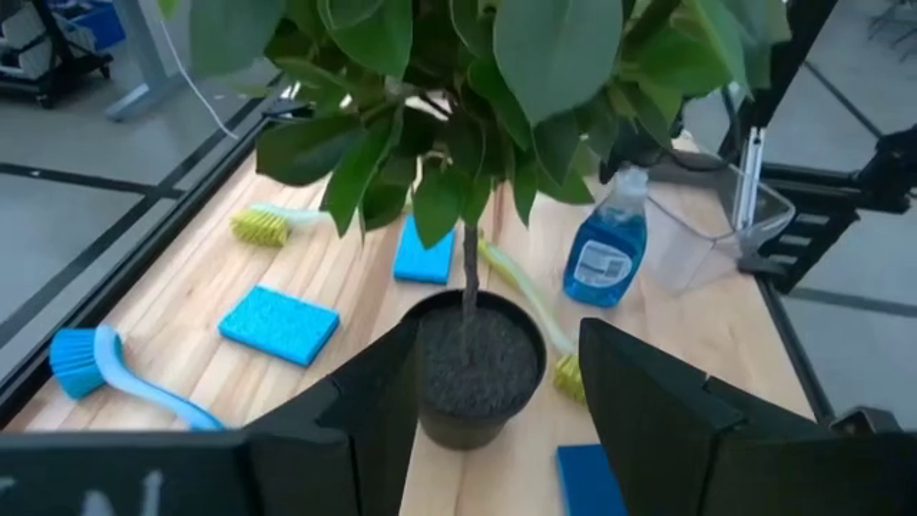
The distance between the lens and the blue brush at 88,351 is 0.41 m.
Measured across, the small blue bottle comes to 0.07 m.
